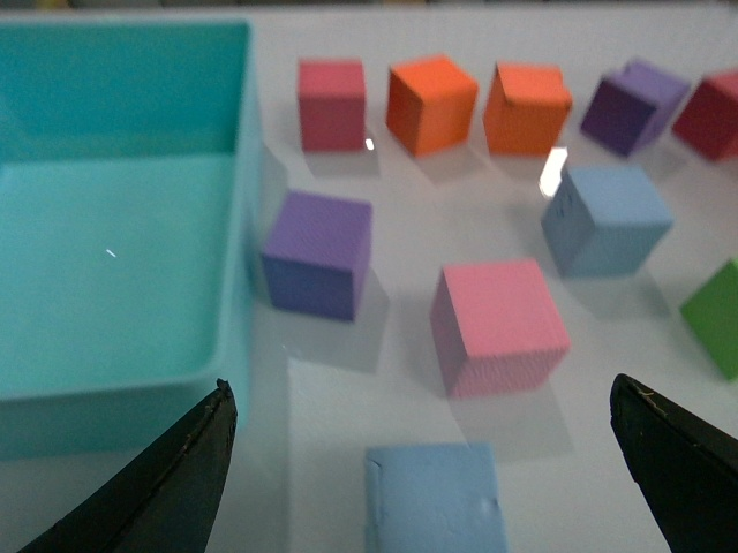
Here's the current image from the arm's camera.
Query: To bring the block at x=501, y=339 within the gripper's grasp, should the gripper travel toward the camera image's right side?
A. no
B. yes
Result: B.
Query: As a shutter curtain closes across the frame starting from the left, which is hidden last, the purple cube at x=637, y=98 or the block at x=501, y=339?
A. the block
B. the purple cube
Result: B.
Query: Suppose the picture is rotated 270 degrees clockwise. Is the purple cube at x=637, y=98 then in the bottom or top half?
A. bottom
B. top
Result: B.
